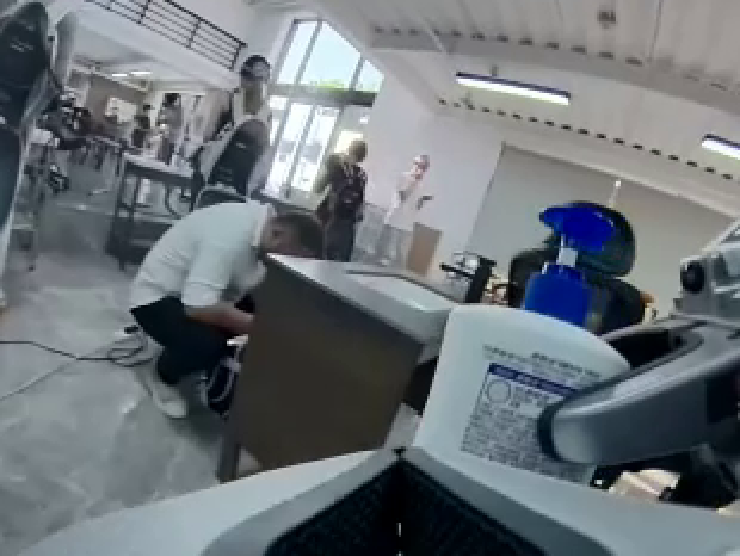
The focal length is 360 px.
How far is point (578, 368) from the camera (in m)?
0.137
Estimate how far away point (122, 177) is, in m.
2.191
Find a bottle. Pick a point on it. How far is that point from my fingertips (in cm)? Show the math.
Where the fingertips would meet: at (427, 440), depth ≈ 11.0 cm
Bottle: at (509, 361), depth ≈ 14.3 cm
Forward = object depth − fingertip depth = 14.3 − 11.0 = 3.3 cm
Right of the fingertips ≈ 3.6 cm
Down from the fingertips ≈ -1.8 cm
Straight-line distance = √(forward² + right² + down²) = √(3.3² + 3.6² + (-1.8)²) = 5.2 cm
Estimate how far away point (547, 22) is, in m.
2.464
